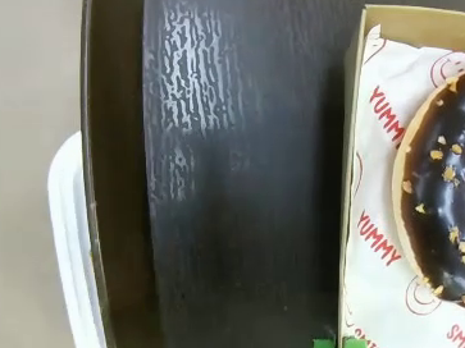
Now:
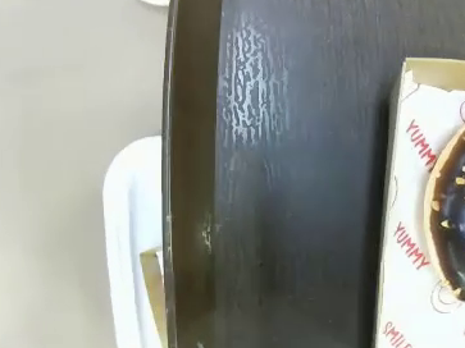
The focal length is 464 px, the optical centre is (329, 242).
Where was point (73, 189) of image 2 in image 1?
[18, 191]
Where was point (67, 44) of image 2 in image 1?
[3, 40]
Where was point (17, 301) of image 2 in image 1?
out of view
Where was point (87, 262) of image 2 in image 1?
[38, 265]
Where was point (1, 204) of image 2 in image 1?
out of view
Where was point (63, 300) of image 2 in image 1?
[18, 306]
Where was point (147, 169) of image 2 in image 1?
hidden
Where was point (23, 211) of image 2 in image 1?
out of view
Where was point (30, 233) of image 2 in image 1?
out of view
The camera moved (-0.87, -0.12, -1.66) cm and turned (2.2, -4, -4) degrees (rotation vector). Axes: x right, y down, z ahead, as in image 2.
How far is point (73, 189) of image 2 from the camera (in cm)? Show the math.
Same point in image 1: (18, 191)
Lens distortion: too large to triangulate
Depth: about 34.3 cm
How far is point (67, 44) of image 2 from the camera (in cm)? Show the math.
Same point in image 1: (3, 40)
Lens distortion: too large to triangulate
Depth: about 31.6 cm
